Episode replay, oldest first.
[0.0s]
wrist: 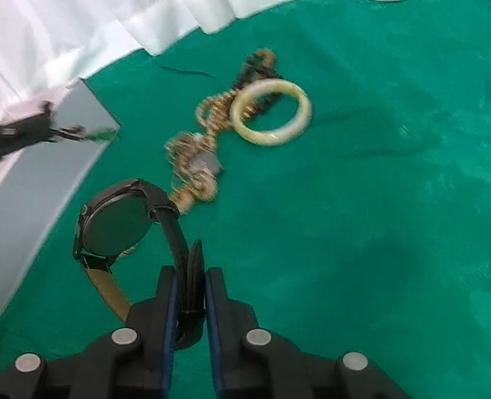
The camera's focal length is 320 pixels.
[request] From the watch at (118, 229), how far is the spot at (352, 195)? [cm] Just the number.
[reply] 16.5
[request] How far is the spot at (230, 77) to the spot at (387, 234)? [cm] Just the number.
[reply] 28.8
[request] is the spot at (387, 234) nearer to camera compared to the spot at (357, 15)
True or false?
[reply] True.
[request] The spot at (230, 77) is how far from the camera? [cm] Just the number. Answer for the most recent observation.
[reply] 39.0
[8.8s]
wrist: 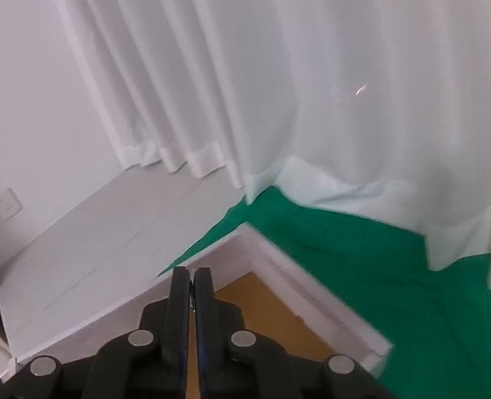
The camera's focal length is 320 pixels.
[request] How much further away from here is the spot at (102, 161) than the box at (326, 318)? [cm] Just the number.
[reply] 66.0
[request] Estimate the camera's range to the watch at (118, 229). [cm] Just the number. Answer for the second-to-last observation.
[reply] 14.1
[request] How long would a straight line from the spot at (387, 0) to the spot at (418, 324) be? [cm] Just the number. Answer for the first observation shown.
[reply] 43.5
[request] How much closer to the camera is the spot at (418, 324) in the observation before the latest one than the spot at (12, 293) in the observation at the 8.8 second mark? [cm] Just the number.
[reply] 53.6
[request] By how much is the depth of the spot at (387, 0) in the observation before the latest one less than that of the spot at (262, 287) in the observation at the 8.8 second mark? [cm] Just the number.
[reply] 17.2
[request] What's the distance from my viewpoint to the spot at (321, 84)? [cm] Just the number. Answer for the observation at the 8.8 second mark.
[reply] 50.0
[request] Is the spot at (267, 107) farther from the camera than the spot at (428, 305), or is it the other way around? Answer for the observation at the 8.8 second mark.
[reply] spot at (267, 107)
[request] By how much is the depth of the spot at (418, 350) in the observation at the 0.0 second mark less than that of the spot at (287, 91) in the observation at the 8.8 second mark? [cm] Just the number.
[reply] 42.4
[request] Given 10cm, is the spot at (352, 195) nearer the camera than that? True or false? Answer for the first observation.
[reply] False.
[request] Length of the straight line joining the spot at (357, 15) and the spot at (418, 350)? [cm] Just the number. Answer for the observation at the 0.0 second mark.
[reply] 40.8
